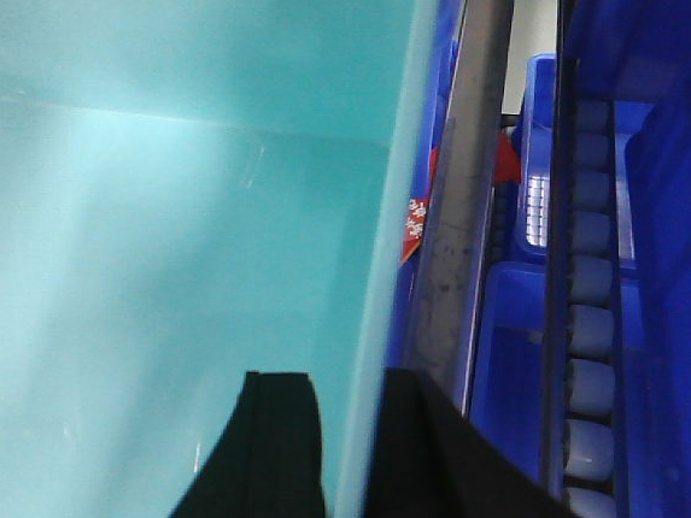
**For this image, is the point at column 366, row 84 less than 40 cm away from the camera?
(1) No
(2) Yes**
2

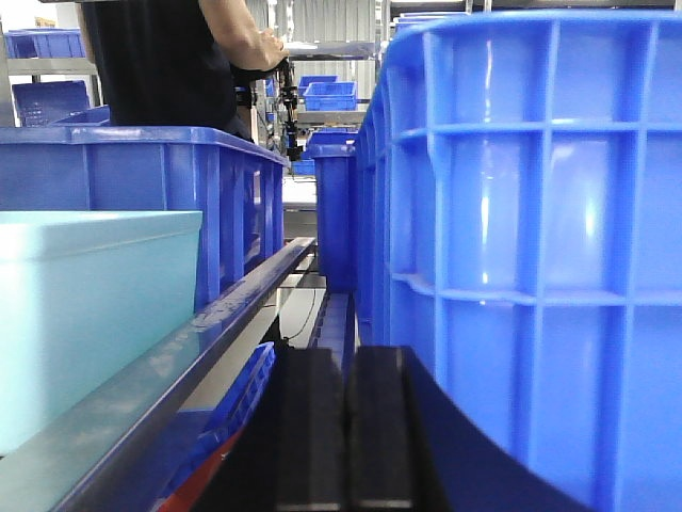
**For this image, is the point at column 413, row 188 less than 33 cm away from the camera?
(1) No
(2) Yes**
2

